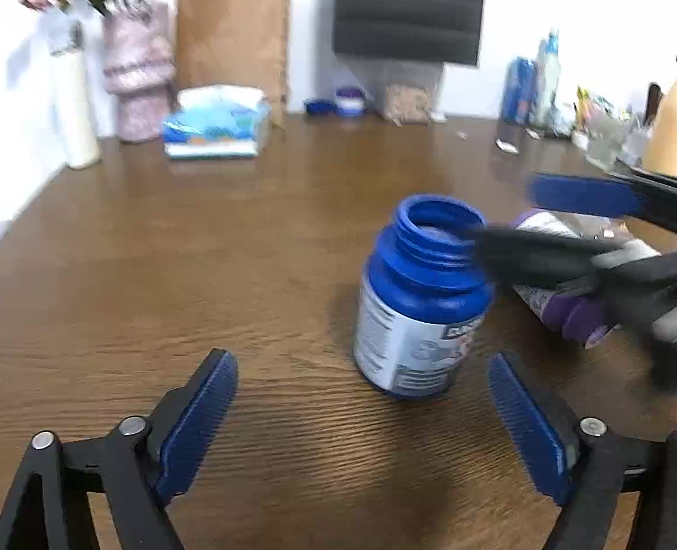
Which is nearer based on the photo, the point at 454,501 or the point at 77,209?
the point at 454,501

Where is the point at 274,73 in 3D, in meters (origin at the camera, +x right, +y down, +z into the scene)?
(-0.109, -0.326, 0.509)

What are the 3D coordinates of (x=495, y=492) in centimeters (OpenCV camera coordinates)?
(7.6, 11.1, 14.2)

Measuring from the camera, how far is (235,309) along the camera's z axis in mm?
237

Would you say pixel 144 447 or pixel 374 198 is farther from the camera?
pixel 374 198

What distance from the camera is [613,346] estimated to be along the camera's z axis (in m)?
0.211

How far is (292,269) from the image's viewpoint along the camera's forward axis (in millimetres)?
273

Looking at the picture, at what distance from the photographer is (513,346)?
21.7cm

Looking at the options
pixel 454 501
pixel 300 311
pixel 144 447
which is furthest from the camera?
pixel 300 311

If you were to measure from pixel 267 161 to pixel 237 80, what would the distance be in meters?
0.206

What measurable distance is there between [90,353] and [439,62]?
0.617 meters

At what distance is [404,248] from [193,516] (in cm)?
15.9

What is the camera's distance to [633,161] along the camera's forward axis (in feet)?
1.840

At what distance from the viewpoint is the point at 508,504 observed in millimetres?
136

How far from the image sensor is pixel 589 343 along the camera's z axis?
0.622 ft

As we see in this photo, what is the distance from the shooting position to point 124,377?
0.612ft

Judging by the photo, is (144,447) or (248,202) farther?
(248,202)

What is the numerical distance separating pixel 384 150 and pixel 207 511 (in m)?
0.468

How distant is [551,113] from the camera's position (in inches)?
26.79

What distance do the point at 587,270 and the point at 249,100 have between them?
46.7 centimetres

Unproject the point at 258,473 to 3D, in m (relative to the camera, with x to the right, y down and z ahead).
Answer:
(-0.040, 0.097, 0.153)

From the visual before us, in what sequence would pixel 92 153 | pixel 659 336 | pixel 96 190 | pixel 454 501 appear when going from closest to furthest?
pixel 659 336 → pixel 454 501 → pixel 96 190 → pixel 92 153

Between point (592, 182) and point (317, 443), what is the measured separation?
0.185 metres
